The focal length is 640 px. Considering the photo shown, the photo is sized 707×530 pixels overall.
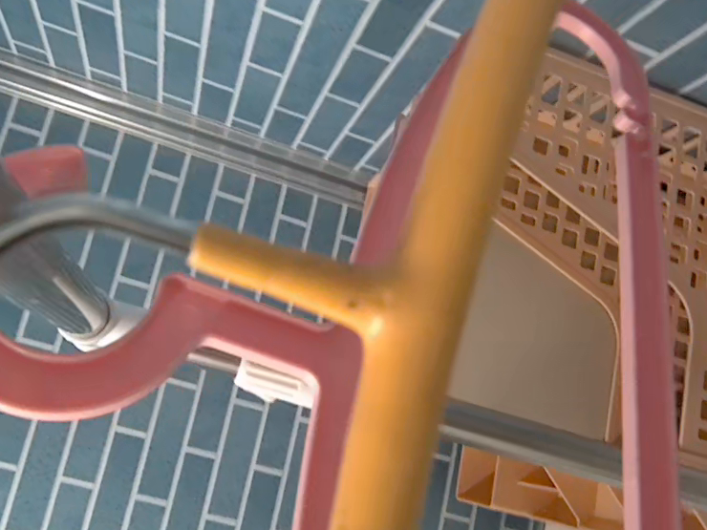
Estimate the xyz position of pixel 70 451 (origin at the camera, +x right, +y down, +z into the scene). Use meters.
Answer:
(-0.305, 0.187, 0.658)

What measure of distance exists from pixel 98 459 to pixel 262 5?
0.463 m

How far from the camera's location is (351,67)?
0.580 metres

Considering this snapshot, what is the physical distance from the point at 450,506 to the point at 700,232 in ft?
1.391

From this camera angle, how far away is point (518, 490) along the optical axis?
0.683 m

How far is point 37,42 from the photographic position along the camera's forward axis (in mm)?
647

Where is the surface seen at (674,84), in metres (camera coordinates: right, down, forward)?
(0.240, -0.127, 0.519)

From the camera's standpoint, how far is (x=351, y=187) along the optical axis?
2.609 feet

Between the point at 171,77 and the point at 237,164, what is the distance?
0.137 metres

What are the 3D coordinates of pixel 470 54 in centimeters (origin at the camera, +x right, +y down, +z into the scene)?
(1.3, -2.2, 7.7)

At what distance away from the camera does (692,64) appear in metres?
0.494

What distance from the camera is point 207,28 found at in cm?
56.1

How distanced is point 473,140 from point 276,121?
25.92 inches

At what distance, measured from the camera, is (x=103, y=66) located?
0.667 meters

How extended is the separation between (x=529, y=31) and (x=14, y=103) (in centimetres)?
76.6

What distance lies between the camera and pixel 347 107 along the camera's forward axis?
64.9cm

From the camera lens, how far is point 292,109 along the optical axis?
2.221ft

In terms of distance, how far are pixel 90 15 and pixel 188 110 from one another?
0.536 ft
